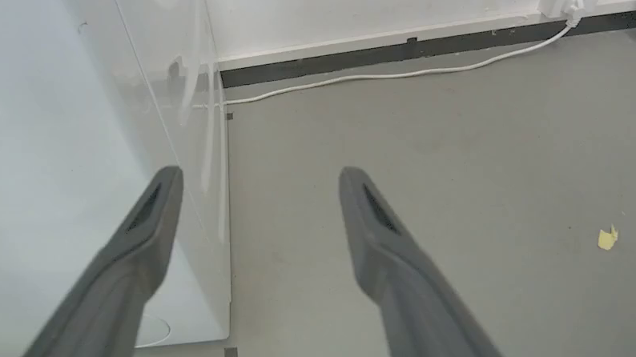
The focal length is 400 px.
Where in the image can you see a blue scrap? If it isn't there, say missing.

missing

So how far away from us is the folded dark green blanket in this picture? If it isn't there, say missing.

missing

